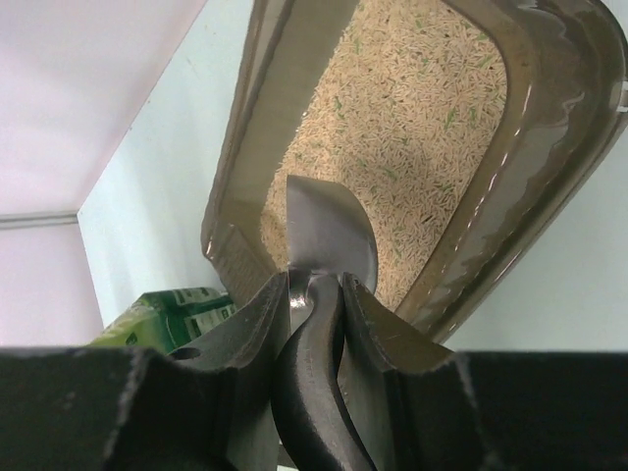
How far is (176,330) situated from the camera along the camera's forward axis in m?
0.44

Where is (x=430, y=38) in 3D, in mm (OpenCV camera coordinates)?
(86, -153, 292)

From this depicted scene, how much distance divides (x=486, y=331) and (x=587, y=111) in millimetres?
179

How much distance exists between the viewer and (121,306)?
856mm

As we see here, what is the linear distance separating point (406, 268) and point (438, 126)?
0.390 feet

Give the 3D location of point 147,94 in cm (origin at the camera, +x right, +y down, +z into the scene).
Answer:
(-29.0, -24.3, 64.7)

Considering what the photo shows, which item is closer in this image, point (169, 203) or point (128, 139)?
point (169, 203)

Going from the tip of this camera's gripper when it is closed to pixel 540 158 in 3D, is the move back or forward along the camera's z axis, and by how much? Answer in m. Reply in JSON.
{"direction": "forward", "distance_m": 0.033}

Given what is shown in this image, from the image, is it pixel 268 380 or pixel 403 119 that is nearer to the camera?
pixel 268 380

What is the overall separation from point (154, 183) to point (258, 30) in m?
0.45

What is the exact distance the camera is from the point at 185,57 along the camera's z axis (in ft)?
1.79

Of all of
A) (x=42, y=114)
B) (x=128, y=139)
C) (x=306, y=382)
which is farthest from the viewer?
(x=128, y=139)

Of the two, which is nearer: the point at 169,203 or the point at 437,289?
the point at 437,289

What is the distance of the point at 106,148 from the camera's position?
0.77m

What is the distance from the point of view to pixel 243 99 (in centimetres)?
32.8

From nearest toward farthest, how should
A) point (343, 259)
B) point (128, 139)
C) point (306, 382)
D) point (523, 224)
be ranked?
point (306, 382) < point (343, 259) < point (523, 224) < point (128, 139)

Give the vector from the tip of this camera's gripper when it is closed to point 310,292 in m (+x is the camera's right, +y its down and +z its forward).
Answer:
(-0.002, 0.003, -0.010)

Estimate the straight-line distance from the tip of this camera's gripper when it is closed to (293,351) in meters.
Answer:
0.05

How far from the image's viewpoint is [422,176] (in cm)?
30.9

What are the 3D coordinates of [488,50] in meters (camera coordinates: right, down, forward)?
(0.118, -0.131, 0.265)

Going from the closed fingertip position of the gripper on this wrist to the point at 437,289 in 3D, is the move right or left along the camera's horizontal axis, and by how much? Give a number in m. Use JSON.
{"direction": "right", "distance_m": 0.071}

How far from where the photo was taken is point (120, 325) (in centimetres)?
40.9

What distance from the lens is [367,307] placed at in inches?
4.17

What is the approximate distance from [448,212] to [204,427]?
0.27 meters

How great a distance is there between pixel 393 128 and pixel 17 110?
23.85 inches

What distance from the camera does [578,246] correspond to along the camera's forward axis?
0.25m

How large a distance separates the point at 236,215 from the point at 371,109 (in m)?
0.18
